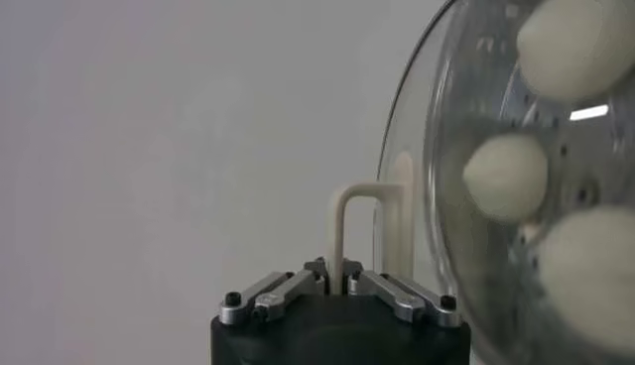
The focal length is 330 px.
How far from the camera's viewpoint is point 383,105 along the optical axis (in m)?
0.518

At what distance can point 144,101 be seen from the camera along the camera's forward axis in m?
0.506

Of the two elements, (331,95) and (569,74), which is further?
(331,95)

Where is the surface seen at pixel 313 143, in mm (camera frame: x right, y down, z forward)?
(-10, -64, 514)

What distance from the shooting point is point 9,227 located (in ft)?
1.654

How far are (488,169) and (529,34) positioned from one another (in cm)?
9.7

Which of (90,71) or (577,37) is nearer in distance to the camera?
(577,37)

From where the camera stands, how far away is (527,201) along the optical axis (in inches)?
9.78

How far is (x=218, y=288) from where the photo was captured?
508mm

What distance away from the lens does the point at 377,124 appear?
518 mm

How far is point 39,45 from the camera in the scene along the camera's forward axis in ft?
1.647

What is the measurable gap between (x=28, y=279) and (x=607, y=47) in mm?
727

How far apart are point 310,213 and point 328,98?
7.20 inches

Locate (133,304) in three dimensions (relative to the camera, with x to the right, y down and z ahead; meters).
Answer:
(-0.290, 0.189, 0.505)

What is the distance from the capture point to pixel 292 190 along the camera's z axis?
1.684ft

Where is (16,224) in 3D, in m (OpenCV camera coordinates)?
(-0.473, 0.063, 0.505)

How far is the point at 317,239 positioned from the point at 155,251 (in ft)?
0.837

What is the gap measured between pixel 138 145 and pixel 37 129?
0.522 ft

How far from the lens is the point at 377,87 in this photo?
51.6 centimetres

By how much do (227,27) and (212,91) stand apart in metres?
0.103
